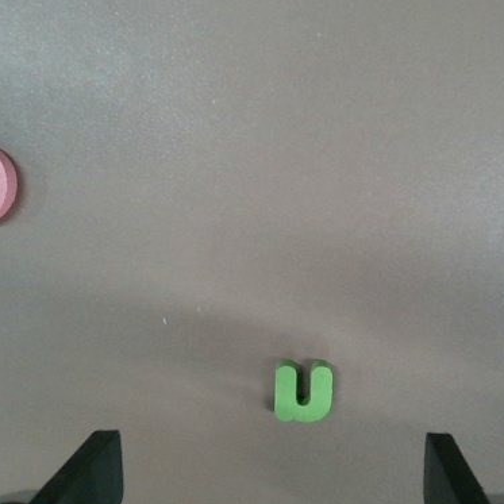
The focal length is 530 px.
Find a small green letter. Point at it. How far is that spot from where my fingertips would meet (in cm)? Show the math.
Where the fingertips would meet: at (272, 463), depth ≈ 16.4 cm
Small green letter: at (291, 407), depth ≈ 21.5 cm
Ahead = object depth − fingertip depth = 21.5 − 16.4 = 5.1 cm
Right of the fingertips ≈ 0.4 cm
Down from the fingertips ≈ -0.4 cm
Total distance = √(ahead² + right² + down²) = √(5.1² + 0.4² + (-0.4)²) = 5.1 cm
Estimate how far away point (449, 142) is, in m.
0.207
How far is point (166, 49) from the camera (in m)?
0.199
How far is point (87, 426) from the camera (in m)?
0.223
